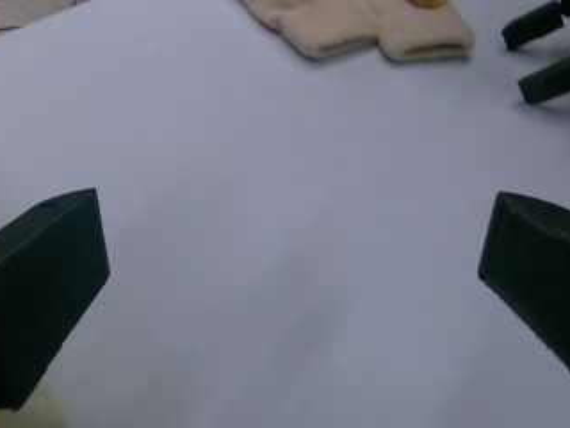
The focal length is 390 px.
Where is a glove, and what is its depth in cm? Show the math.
Position in the image: (325, 27)
Edges: (278, 31), (471, 31)
Apparent size = 471 - 278 = 193 px
Actual size ≈ 15.9 cm
Depth = focal length * actual size / apparent size = 390 * 15.9 / 193 = 32.1 cm
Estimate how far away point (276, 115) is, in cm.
28.8
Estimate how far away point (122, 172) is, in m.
0.252
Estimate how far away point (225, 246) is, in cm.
21.9
